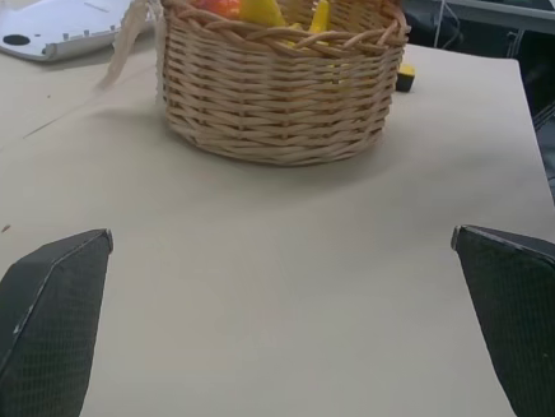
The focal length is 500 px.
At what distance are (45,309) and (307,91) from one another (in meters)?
0.303

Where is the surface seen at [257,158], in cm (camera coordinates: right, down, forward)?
(-1.5, -3.7, 37.6)

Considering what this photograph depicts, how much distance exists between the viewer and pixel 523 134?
512 millimetres

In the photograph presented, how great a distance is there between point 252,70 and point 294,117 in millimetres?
45

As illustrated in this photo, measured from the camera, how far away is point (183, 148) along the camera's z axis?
0.384m

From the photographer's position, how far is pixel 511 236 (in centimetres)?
9.4

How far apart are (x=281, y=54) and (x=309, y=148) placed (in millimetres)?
76

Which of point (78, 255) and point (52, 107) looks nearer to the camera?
point (78, 255)

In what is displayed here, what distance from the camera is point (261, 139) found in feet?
1.205

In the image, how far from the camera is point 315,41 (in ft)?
1.105

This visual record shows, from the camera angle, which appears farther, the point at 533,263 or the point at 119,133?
the point at 119,133

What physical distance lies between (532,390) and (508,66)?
2.310ft

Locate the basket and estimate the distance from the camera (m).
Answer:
[278, 79], 0.342 m

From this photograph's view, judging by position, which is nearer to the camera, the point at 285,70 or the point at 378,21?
the point at 285,70

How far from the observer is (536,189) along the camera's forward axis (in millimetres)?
418

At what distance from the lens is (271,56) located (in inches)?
13.12

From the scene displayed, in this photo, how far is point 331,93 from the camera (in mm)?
356

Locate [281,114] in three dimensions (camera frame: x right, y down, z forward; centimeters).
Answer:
(0.2, -6.6, 35.6)
